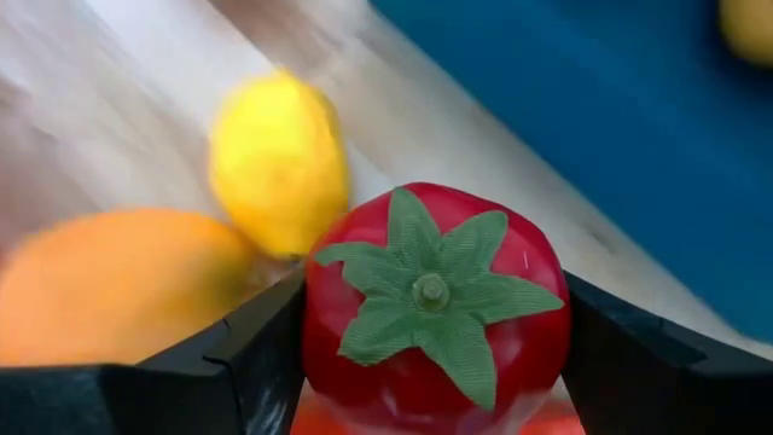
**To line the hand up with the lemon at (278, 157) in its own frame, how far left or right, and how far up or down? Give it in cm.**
Move the gripper 5 cm to the left and 3 cm up.

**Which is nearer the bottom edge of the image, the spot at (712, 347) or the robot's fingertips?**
The spot at (712, 347) is closer to the bottom edge than the robot's fingertips.

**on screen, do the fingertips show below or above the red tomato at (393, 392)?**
In the frame, the fingertips are above the red tomato at (393, 392).

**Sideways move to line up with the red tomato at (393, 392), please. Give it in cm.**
It comes to 1 cm to the left.

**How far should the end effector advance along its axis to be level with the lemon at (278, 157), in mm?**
The lemon at (278, 157) is 32 mm ahead.

